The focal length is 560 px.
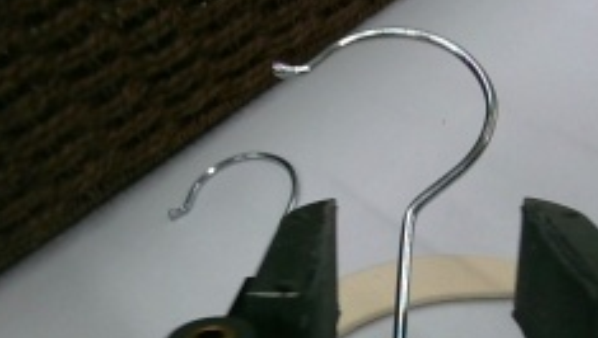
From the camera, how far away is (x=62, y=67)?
0.683ft

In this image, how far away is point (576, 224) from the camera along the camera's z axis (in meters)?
0.085

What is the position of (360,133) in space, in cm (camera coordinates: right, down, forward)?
(2.6, -1.5, 23.3)

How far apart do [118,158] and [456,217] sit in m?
0.135

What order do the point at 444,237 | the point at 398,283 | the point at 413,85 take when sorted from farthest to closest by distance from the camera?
the point at 413,85 → the point at 444,237 → the point at 398,283

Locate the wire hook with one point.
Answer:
(492, 113)

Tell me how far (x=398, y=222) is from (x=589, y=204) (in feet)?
0.220

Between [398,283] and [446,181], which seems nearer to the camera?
[398,283]

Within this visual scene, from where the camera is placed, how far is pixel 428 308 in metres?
0.172

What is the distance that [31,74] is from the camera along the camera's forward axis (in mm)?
204

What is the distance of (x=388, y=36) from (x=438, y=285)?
13.9 centimetres

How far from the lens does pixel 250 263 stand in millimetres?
205

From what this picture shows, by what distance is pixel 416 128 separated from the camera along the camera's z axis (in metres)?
0.226

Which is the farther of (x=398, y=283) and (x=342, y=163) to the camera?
(x=342, y=163)

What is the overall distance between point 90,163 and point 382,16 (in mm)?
154

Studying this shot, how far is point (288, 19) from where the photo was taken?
251 mm

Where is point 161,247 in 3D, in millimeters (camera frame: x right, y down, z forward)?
(-52, 31, 223)

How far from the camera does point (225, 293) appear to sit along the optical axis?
199mm
